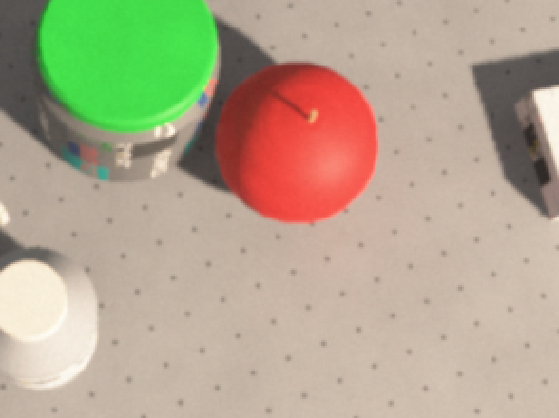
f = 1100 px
What distance separates the surface at column 270, row 105 from the camera? Report lengths in centimetres. Digits only.
50.8
In this picture, how far from the camera is the bottle at column 35, row 318? Report lengths in centimetres. Digits only.
42.7
From the camera, how far is the surface at column 168, row 295? Report lengths in centimetres. Digits only.
55.1
Which one is less deep in the scene, the surface at column 221, row 14 or the surface at column 141, row 59?
surface at column 141, row 59
